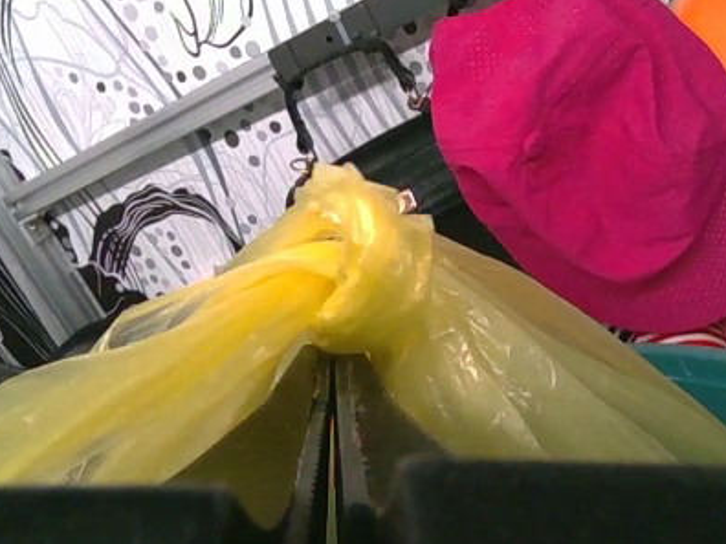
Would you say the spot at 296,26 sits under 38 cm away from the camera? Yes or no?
no
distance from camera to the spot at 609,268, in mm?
434 mm
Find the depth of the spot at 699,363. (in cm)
22.7 cm
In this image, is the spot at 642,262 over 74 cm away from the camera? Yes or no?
no
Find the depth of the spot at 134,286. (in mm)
760 mm
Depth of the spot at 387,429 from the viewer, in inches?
3.8 in
